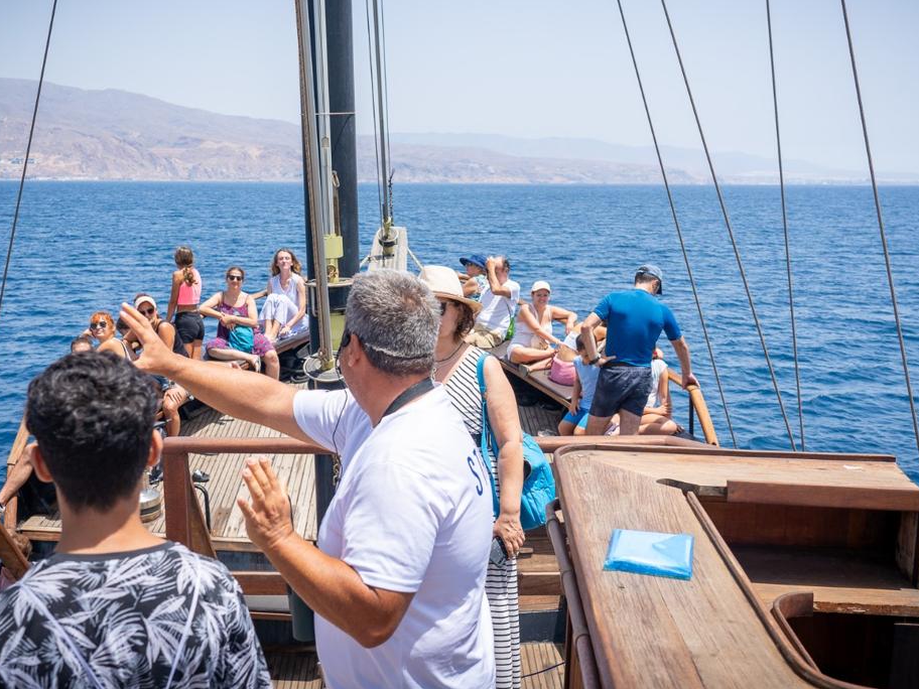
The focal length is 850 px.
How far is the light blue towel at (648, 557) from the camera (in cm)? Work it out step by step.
Edges: (607, 549), (693, 558)
Physical span ≈ 20.6 cm
Span in pixels = sqrt((693 - 607)^2 + (558 - 549)^2) = 86 px
Depth = focal length * physical span / span in pixels = 850 * 20.6 / 86 = 203.6 cm
